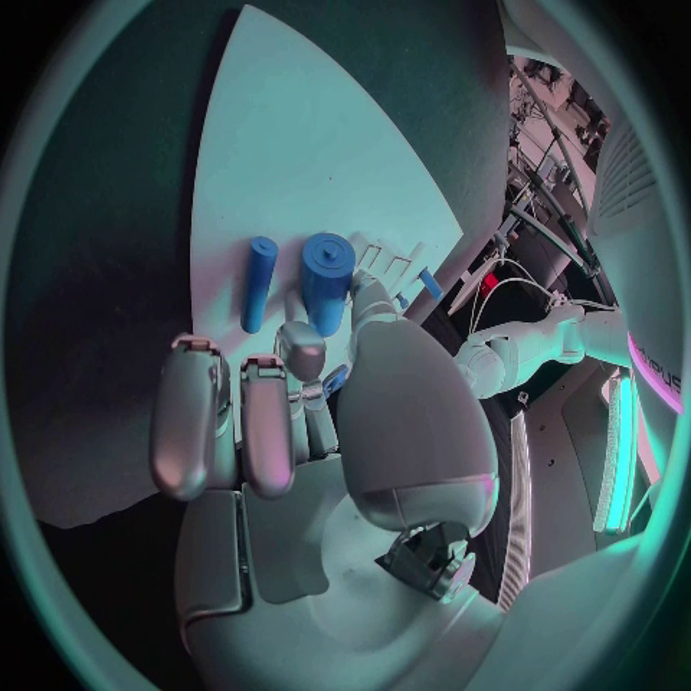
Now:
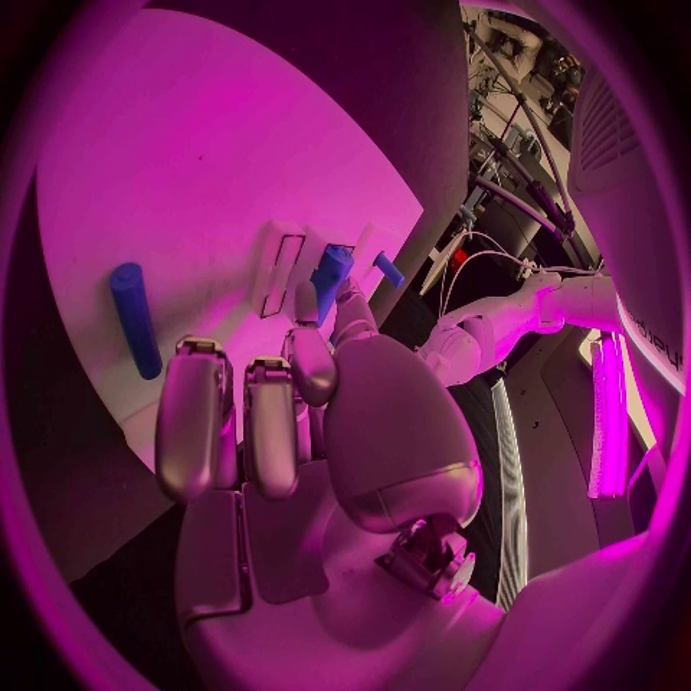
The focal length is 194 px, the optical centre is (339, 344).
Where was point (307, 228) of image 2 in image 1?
[380, 240]
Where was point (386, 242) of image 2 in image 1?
[431, 259]
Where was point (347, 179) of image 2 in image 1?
[412, 206]
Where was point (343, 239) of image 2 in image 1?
[402, 253]
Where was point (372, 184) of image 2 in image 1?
[427, 211]
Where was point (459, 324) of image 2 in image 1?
[487, 343]
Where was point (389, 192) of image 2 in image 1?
[438, 218]
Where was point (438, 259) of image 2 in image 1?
[468, 281]
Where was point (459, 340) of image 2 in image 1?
[486, 357]
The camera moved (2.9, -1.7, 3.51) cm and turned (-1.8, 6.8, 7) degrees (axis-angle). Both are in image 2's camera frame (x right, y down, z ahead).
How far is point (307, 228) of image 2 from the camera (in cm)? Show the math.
In image 1: (380, 240)
Lens distortion: too large to triangulate
Depth by eye: about 12.4 cm
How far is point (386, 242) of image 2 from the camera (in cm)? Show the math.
In image 1: (431, 259)
Lens distortion: too large to triangulate
Depth by eye: about 24.1 cm
